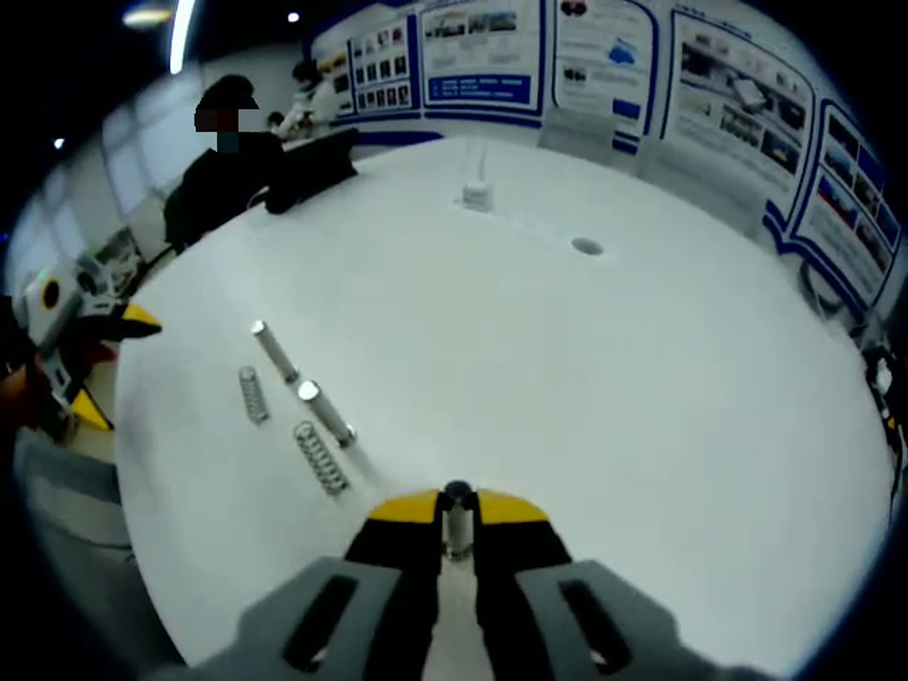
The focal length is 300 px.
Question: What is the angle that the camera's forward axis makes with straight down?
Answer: 42°

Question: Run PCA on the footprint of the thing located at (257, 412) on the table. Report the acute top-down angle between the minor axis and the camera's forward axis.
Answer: 53°

